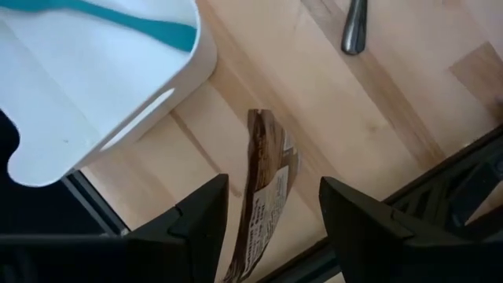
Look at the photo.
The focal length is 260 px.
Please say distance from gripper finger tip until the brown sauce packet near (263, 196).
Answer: 0.011 meters.
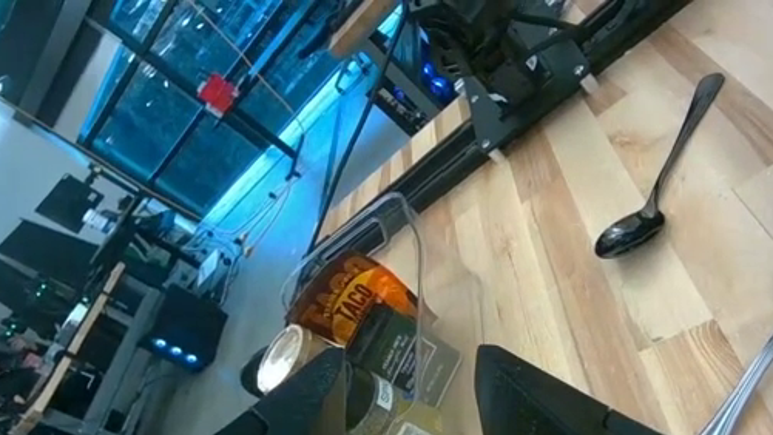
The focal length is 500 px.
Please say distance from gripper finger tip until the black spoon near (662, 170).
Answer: 0.329 meters.
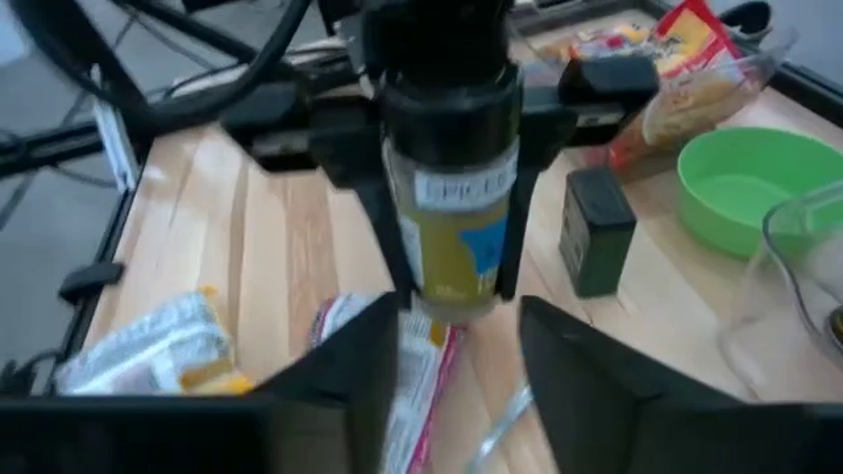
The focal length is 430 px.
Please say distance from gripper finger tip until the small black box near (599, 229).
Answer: 0.191 meters.
